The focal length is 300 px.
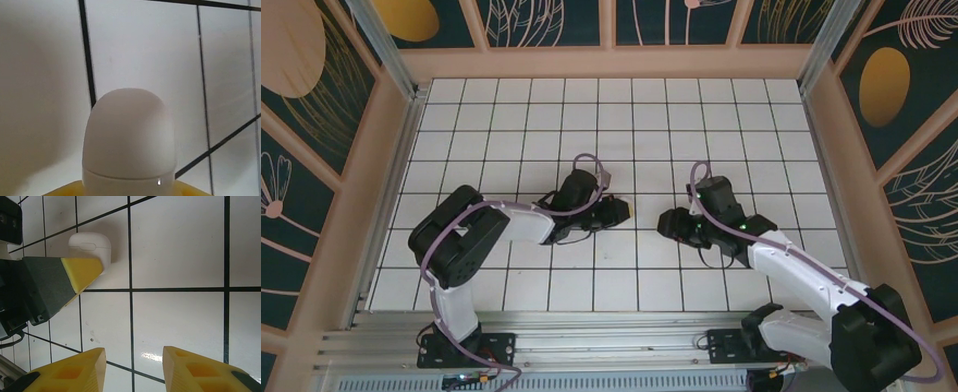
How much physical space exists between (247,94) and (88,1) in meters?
0.191

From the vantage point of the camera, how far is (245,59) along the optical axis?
26.0 cm

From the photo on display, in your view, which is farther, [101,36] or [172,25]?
[172,25]

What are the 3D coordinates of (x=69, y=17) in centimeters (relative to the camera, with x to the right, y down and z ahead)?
(-2.4, -3.1, 11.3)

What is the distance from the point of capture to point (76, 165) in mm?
117

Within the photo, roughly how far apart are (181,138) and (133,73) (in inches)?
2.27

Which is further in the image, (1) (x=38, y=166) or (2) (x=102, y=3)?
(2) (x=102, y=3)

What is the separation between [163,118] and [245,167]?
0.223 metres

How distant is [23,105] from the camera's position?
3.88 inches

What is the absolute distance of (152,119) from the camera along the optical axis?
6.2 centimetres

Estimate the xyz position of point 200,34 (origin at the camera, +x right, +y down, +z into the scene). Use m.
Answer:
(0.046, -0.042, 0.196)

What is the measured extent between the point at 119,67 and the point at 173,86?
4.7 cm

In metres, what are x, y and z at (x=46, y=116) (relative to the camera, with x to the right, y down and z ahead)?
(-0.030, 0.006, 0.106)

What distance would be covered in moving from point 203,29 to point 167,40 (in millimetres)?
44

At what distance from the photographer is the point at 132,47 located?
0.468 feet

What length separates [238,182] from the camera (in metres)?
0.250

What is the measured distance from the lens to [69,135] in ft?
0.375

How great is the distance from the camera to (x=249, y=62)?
0.874 feet

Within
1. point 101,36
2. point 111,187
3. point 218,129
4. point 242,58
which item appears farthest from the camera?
point 242,58

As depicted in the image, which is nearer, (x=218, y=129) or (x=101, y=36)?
(x=101, y=36)

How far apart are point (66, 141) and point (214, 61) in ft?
0.446

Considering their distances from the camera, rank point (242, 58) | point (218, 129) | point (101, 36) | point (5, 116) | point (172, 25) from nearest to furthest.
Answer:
1. point (5, 116)
2. point (101, 36)
3. point (172, 25)
4. point (218, 129)
5. point (242, 58)

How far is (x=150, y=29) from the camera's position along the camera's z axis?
15.4cm
